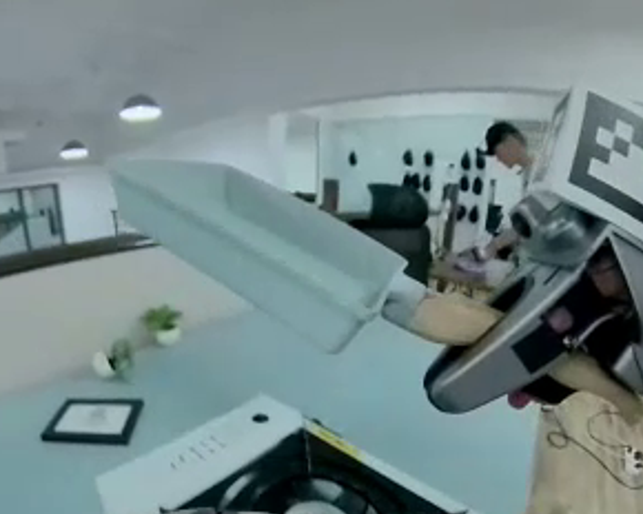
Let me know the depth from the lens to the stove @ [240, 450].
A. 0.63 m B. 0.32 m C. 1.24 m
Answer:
B
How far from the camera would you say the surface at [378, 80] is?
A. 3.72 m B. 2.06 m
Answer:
A
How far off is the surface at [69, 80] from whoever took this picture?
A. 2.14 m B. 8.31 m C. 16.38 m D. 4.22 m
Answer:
D
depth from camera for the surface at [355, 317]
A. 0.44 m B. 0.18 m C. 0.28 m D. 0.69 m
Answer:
B
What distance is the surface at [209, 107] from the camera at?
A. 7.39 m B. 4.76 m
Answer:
B
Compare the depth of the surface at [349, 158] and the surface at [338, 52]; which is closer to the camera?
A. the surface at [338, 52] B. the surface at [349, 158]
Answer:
A
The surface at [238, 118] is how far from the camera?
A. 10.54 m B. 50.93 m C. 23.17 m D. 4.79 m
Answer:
D
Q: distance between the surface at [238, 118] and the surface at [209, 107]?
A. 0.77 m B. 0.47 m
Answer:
B
